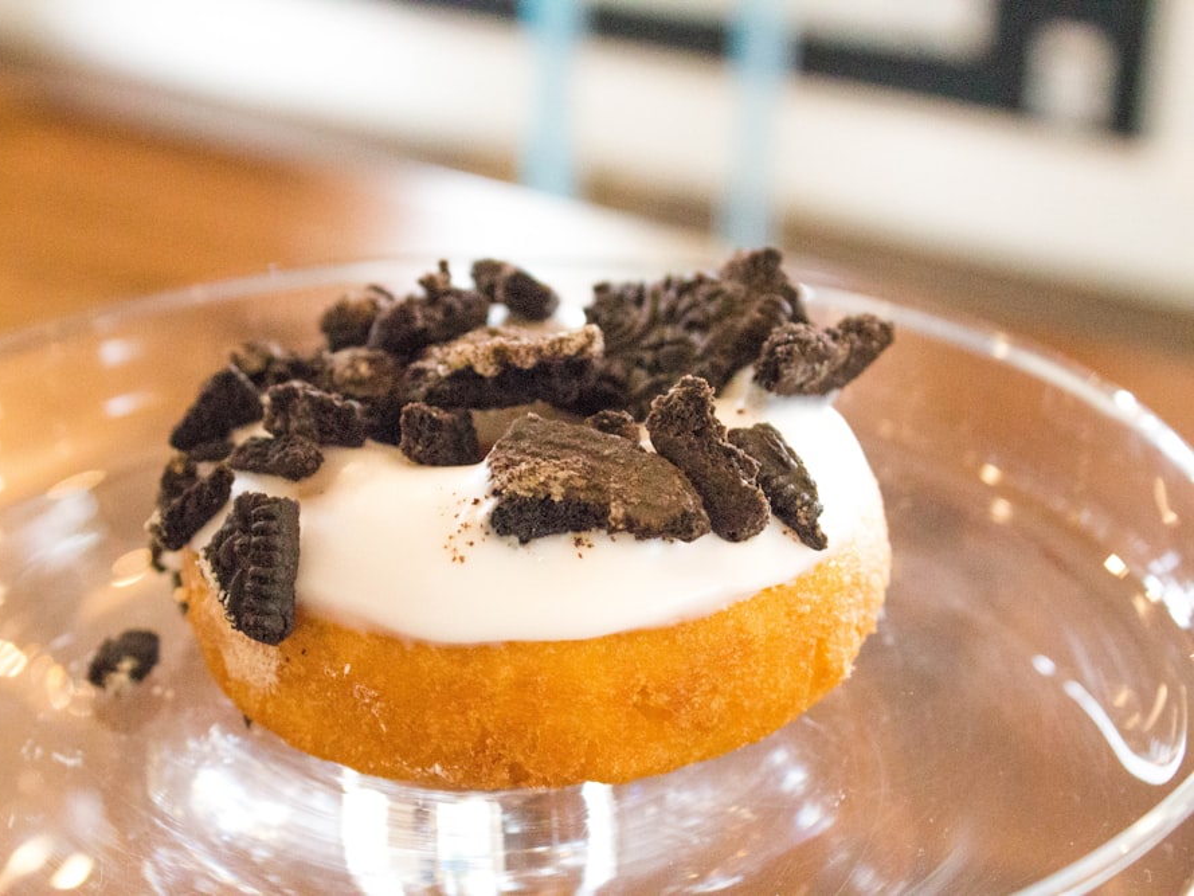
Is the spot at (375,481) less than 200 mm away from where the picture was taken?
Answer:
No.
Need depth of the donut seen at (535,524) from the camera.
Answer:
278 mm.
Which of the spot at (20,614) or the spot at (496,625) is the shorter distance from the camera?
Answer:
The spot at (496,625).
